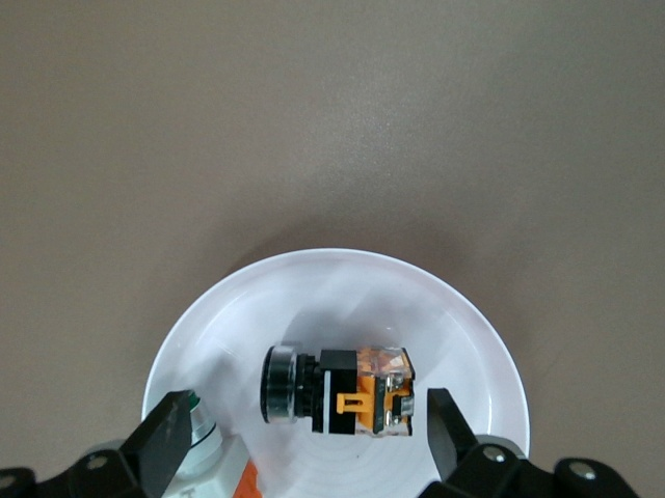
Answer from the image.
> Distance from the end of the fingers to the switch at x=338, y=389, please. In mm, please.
Roughly 16 mm.
